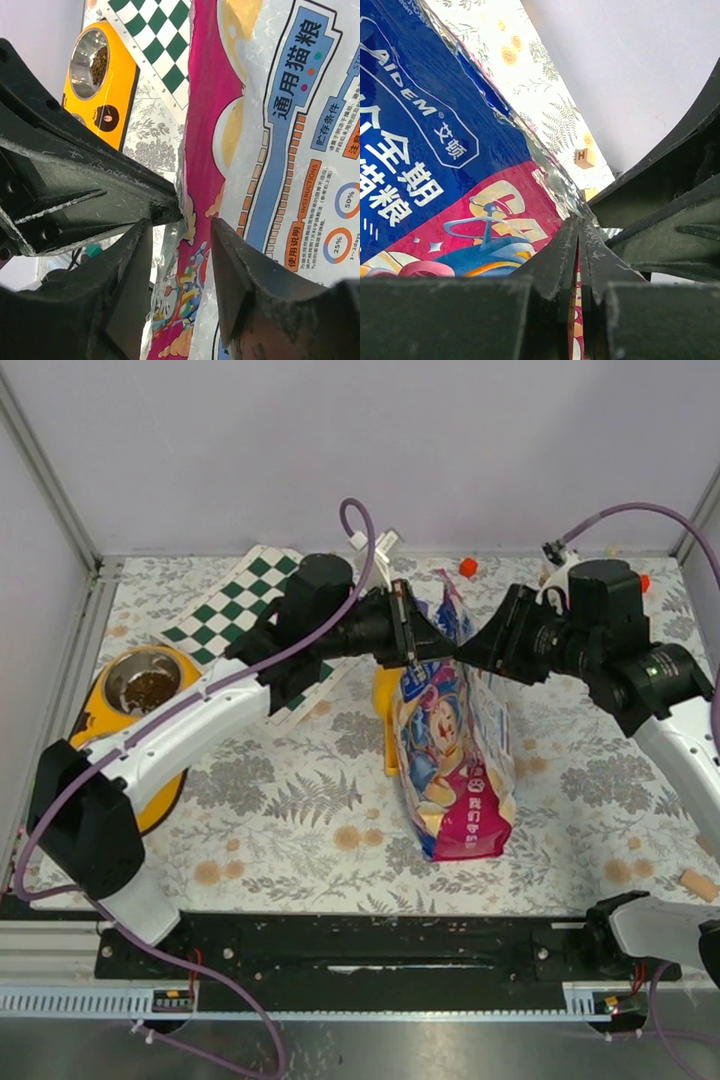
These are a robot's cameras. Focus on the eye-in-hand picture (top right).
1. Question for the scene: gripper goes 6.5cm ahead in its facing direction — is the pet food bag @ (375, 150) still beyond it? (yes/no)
no
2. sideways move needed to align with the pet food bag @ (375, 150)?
left 9.8cm
